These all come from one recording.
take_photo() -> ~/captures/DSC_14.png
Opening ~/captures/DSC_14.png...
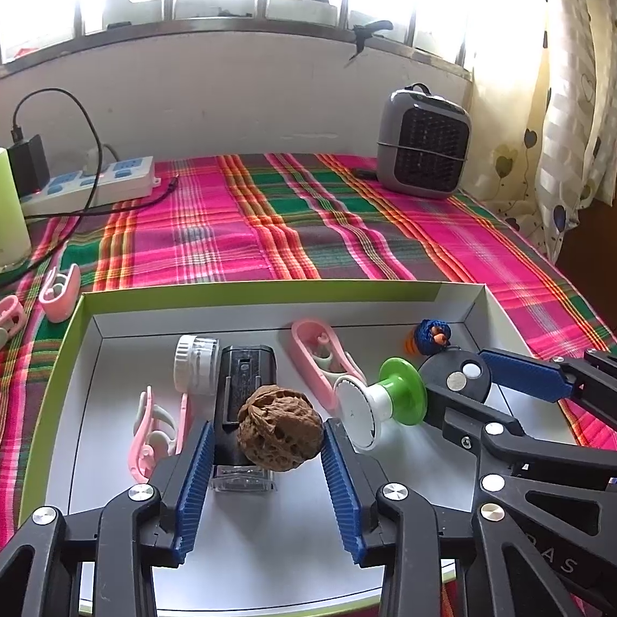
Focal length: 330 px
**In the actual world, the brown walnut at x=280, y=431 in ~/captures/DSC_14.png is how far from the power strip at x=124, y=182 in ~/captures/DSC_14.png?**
~0.313 m

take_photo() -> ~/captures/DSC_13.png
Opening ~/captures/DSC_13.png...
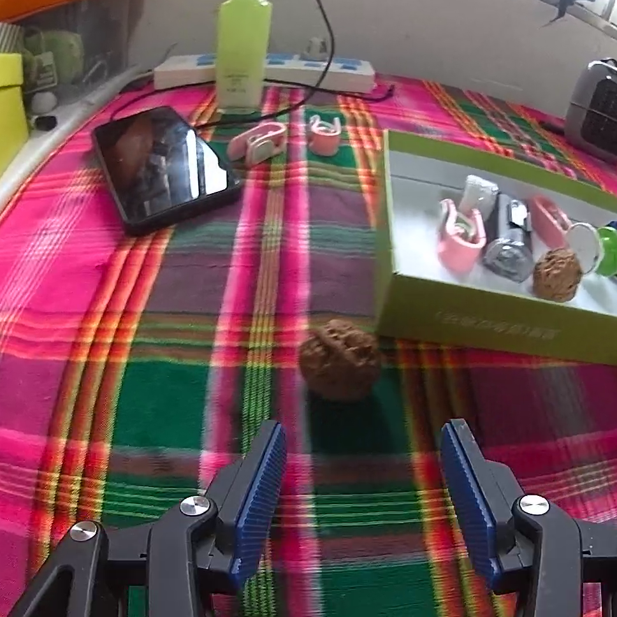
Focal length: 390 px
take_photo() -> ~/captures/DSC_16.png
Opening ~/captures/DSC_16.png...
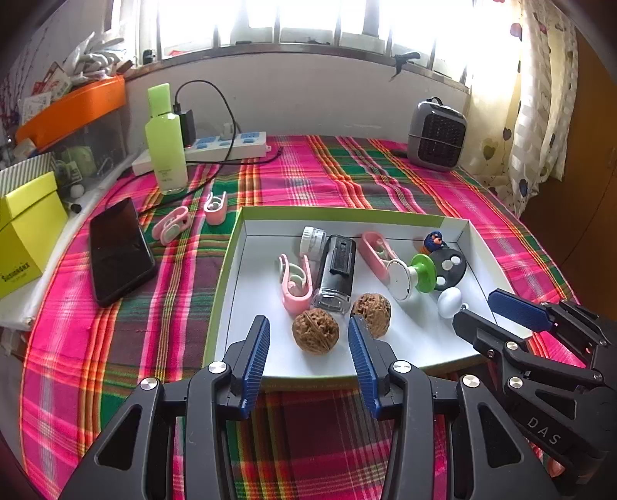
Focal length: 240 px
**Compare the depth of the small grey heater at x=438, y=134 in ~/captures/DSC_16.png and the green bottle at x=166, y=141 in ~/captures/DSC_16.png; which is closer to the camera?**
The green bottle is nearer.

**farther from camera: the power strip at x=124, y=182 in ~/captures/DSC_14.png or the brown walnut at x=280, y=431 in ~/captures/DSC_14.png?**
That's the power strip.

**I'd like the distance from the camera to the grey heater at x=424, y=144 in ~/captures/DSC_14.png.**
Roughly 0.304 m from the viewpoint.

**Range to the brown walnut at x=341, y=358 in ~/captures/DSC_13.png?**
The brown walnut at x=341, y=358 in ~/captures/DSC_13.png sits about 0.133 m away.

